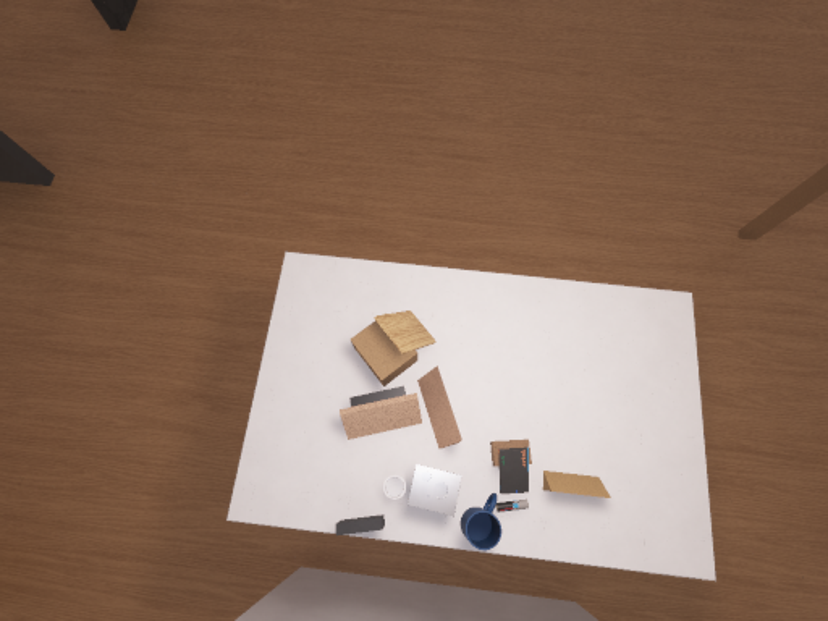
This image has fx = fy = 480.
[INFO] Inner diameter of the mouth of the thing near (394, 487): 3.9 cm
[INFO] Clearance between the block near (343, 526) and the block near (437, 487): 5.5 cm
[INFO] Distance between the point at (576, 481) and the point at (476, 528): 22.8 cm
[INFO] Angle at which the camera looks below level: 71 degrees
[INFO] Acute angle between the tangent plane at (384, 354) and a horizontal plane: 0 degrees
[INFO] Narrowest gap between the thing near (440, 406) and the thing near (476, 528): 11.6 cm
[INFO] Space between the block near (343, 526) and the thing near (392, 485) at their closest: 3.5 cm
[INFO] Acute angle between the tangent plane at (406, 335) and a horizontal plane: 54 degrees
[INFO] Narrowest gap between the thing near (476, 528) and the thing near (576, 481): 10.7 cm
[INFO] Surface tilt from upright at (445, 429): 24 degrees
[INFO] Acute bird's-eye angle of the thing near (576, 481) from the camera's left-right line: 6 degrees
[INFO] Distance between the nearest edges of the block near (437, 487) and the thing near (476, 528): 2.2 cm
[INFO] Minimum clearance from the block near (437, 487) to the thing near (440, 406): 4.2 cm
